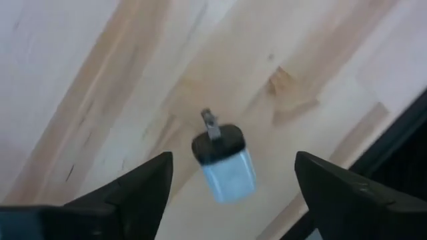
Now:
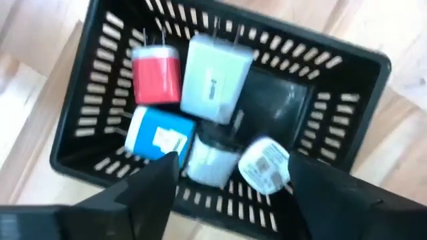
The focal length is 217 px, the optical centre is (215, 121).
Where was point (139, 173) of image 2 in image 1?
on the gripper
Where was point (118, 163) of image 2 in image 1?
out of view
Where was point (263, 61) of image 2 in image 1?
out of view
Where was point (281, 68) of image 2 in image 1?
out of view
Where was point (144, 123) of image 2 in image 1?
out of view
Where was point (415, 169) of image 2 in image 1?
out of view
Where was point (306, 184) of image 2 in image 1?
on the gripper
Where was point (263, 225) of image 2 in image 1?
out of view
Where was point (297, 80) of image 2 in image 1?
out of view
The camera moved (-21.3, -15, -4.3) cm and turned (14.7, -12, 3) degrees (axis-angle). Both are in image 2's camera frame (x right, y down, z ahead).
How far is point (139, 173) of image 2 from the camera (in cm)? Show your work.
In image 1: it moves with the camera, so can't triangulate
Estimated depth ~ 7.8 cm
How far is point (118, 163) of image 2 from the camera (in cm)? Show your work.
In image 1: out of view, so can't triangulate
Estimated depth ~ 13.5 cm
